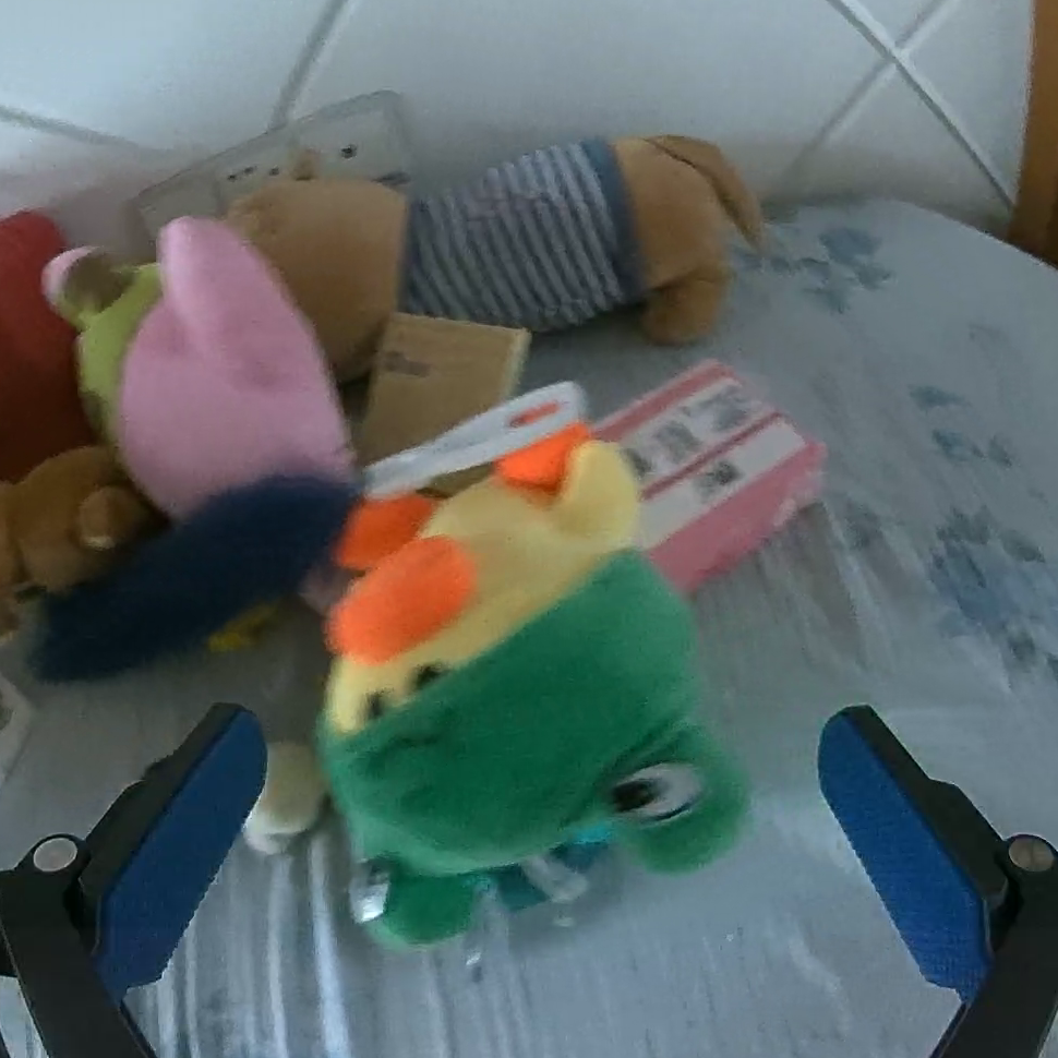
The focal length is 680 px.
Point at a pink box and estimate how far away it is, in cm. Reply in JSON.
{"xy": [709, 466], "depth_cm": 29.5}
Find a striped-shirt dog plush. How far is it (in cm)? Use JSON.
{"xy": [536, 248], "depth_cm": 38.6}
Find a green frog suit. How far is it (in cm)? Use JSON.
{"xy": [514, 696], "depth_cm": 16.0}
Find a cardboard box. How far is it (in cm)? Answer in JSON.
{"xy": [436, 369], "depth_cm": 38.1}
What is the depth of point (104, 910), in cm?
5.5
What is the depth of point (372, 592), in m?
0.183
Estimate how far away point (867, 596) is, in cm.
28.9
